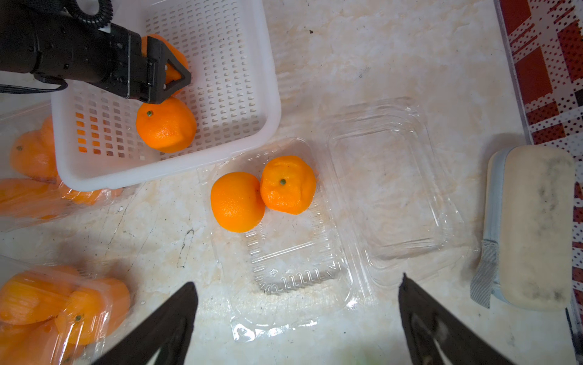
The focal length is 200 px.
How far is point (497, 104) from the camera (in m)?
0.303
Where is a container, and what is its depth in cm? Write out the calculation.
Position in the image: (325, 259)
Edges: (220, 262), (441, 170)
Apparent size = √((441 - 220)² + (262 - 170)²) = 239 px
Actual size ≈ 35.1 cm
Distance = focal length · actual size / apparent size = 200 · 35.1 / 239 = 29.4 cm
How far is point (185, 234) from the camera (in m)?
0.321
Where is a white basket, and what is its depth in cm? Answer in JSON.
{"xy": [217, 31], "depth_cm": 35.8}
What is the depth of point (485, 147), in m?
0.295
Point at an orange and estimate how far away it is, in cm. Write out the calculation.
Position in the image: (237, 206)
Edges: (229, 173), (244, 231)
Apparent size = √((244 - 229)² + (231 - 173)²) = 60 px
Actual size ≈ 7.2 cm
Distance = focal length · actual size / apparent size = 200 · 7.2 / 60 = 24.0 cm
